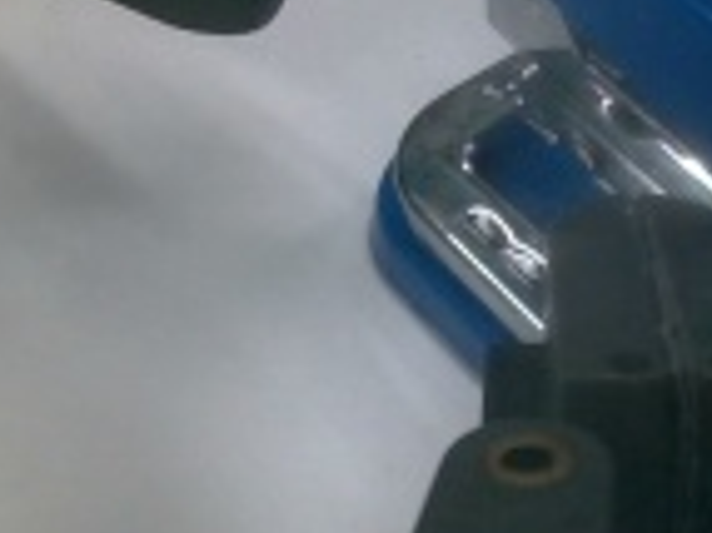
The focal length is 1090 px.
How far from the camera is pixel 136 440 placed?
136 millimetres

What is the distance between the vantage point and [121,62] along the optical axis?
7.05 inches

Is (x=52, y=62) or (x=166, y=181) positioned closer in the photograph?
(x=166, y=181)

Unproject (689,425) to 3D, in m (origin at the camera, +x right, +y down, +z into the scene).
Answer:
(0.020, 0.010, 0.064)

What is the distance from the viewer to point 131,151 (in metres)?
0.167

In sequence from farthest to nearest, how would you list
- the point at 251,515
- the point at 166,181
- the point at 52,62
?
the point at 52,62
the point at 166,181
the point at 251,515

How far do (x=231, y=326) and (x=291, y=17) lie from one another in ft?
0.200

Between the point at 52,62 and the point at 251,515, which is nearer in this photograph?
the point at 251,515

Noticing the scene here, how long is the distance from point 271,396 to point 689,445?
7.8 cm

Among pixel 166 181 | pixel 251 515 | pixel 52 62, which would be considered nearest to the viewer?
pixel 251 515

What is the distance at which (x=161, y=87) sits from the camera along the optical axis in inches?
6.87

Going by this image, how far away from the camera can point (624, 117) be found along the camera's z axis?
0.361 ft

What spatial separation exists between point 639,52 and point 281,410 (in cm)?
6.3

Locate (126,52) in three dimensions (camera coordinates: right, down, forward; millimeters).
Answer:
(-36, -35, 181)

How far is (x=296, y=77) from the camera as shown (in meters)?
0.171

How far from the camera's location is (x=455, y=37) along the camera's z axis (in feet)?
0.563

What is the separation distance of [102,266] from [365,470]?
4.9cm

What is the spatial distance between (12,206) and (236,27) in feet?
0.176

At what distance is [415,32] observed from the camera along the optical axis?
0.174 meters

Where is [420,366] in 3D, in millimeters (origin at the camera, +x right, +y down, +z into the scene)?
(8, 12, 135)

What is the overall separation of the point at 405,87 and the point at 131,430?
6.5 centimetres

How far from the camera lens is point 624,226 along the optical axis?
0.090 m
